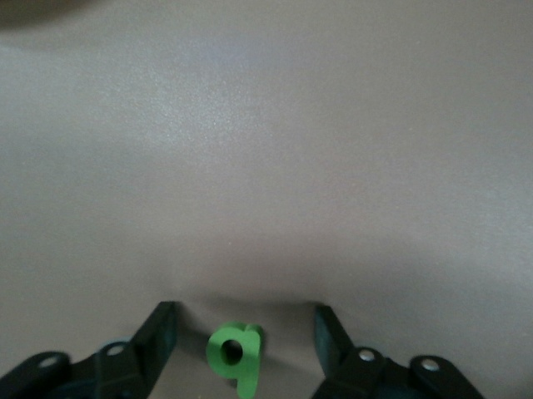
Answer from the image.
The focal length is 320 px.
In the left-right direction, how far is the teal letter from the fingers?
Answer:
0.6 cm left
How big a vertical shift, in the gripper's own frame, aims the gripper at the teal letter?
Answer:
0.9 cm down
Give me the depth of the teal letter.
Answer:
15.3 cm
